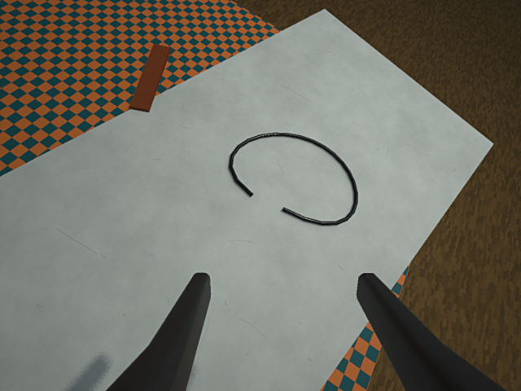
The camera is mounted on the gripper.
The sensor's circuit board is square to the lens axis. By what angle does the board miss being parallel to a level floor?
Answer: 25°
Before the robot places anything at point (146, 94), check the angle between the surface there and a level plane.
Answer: 0°
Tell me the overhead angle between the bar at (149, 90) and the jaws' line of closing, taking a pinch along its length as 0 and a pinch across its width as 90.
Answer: 84°
